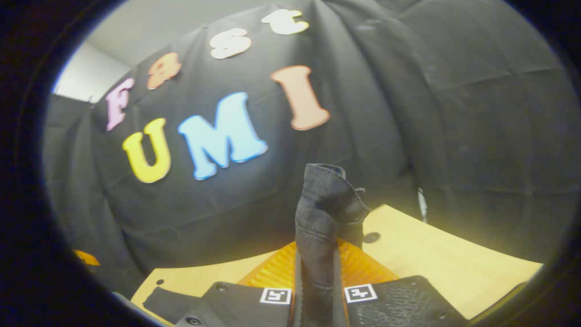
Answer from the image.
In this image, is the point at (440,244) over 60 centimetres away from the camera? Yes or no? no
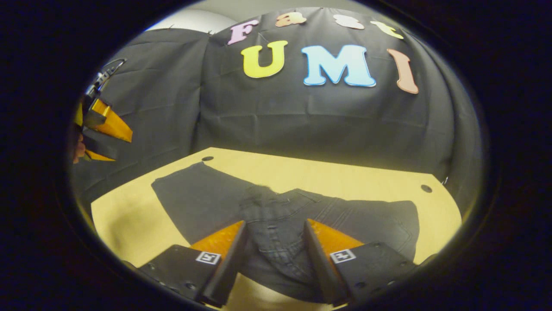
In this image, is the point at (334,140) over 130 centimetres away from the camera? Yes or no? no
